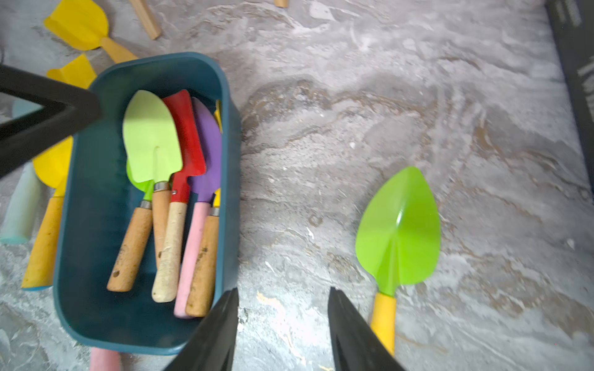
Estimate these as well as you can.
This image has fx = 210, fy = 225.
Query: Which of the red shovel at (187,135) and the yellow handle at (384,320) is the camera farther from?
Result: The red shovel.
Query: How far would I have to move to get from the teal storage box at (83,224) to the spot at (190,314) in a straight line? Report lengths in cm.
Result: Approximately 14.1 cm.
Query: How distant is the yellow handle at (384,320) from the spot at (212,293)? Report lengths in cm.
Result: Approximately 15.3 cm.
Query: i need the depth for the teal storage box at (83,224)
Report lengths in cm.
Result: Approximately 20.8 cm.
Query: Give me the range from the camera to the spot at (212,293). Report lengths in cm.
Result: Approximately 18.7 cm.
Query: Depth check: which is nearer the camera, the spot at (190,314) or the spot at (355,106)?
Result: The spot at (190,314).
